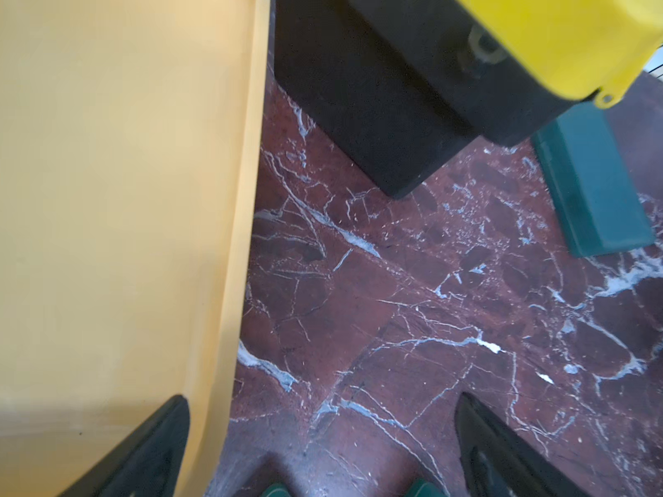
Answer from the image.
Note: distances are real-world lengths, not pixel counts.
Report the point-to-point distance between the point at (313, 167) and the point at (538, 108). Reply in plain English.
Answer: Looks like 14.5 cm.
What depth does the camera see the point at (567, 306) at? Reply in plain English.
Answer: Its depth is about 25.1 cm.
How much is the distance from the point at (144, 149) to the point at (310, 79)? Reply in plain English.
Answer: Close to 12.2 cm.
Estimate the distance from the camera to the point at (310, 79). Reply in plain English.
Answer: 19.5 cm from the camera.
